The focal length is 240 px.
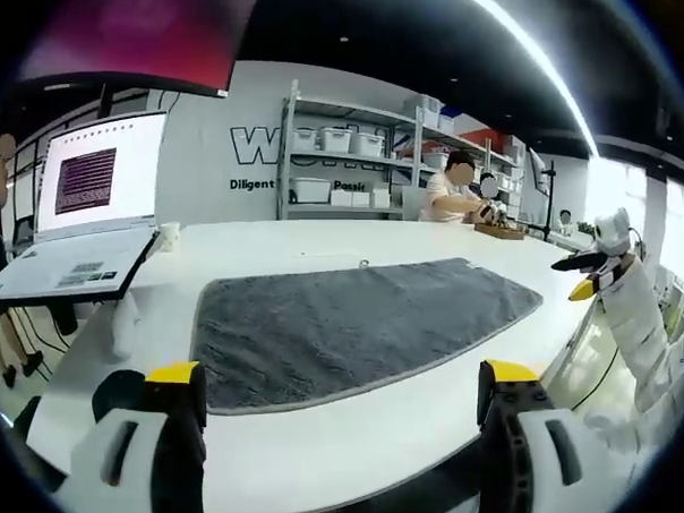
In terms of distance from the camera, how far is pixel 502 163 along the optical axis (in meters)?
3.650

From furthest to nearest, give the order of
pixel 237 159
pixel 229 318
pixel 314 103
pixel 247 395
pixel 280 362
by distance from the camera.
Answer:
pixel 237 159 > pixel 314 103 > pixel 229 318 > pixel 280 362 > pixel 247 395

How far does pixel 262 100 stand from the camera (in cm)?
229.7

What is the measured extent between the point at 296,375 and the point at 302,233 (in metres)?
0.718

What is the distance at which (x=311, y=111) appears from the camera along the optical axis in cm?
238.1

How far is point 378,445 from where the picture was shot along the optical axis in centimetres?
16.2

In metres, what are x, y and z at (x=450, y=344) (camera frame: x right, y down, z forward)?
(0.157, 0.127, 0.305)

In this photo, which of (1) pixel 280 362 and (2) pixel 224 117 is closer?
(1) pixel 280 362

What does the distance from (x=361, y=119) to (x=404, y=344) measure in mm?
2997

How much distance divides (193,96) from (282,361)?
119.12 inches

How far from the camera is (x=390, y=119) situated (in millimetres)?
2531

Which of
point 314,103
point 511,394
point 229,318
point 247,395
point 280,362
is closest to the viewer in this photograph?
point 511,394

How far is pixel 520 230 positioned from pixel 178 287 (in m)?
1.925

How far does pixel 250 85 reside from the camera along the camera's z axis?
2.170m

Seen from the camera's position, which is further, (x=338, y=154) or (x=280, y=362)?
(x=338, y=154)

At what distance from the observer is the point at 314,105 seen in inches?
85.45

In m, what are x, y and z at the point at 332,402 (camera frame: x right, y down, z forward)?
(-0.010, 0.148, 0.211)

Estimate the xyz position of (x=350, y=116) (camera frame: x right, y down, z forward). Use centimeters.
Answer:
(10.5, -170.0, 255.5)

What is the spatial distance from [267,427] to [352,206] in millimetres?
2577

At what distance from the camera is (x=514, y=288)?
503 mm

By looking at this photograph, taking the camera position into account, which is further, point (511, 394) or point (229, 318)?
point (229, 318)

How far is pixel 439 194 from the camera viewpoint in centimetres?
159.3

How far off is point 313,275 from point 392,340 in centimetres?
25.5
